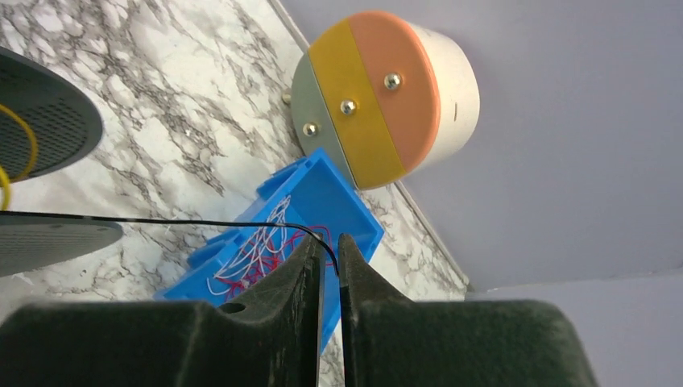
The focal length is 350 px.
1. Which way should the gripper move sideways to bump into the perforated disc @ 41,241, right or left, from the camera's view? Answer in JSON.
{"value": "left"}
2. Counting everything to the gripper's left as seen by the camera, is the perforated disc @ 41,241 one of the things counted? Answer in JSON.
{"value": "yes"}
